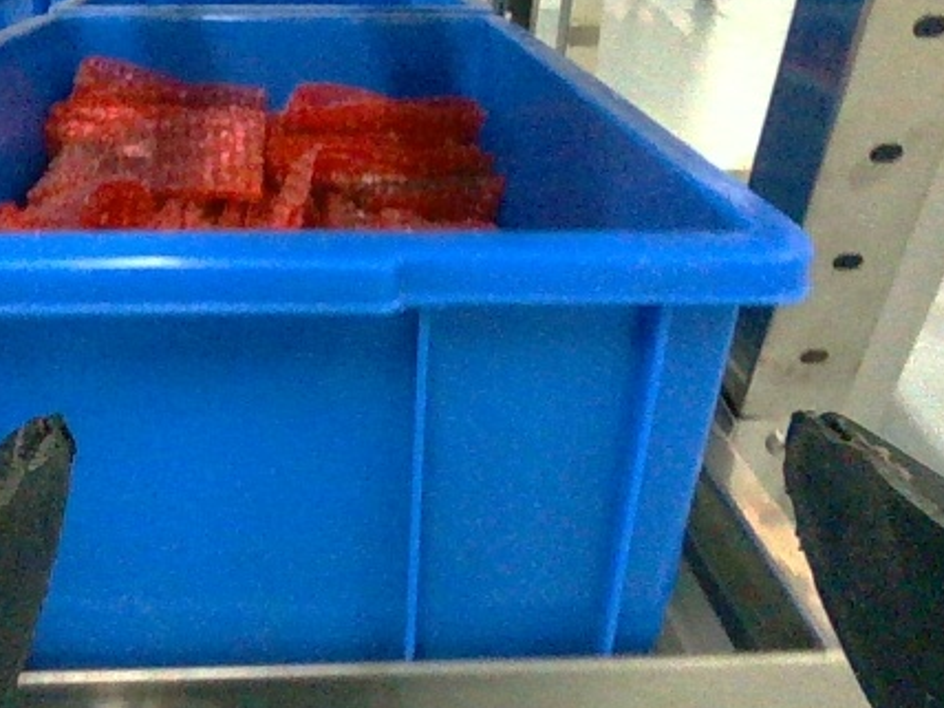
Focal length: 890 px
[request] How far to the left or right of where the gripper is pointing is the metal post at (x=865, y=157)?
[reply] right 18.2 cm
[request] Looking down the gripper's axis, how far ahead of the tips is the large blue plastic bin at (x=365, y=444)?
[reply] 11.9 cm
[request] If the hand keeps moving straight where it points, how far until the fingertips are level with the metal post at (x=865, y=157)?
[reply] 23.0 cm
[request] Sideways move to line up with the large blue plastic bin at (x=365, y=444), please.
[reply] left 0.5 cm
